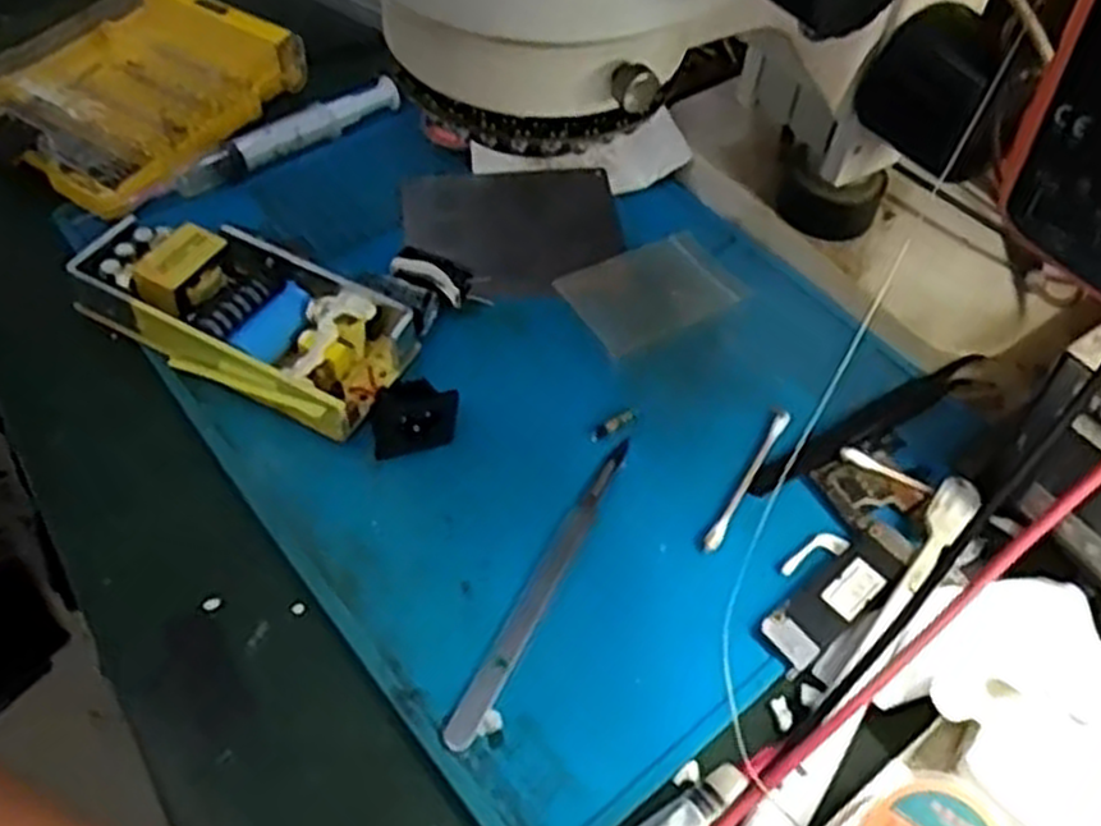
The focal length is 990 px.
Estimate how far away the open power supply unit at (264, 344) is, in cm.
40.2
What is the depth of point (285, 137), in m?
0.481
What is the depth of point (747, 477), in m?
0.368
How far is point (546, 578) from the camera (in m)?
0.338
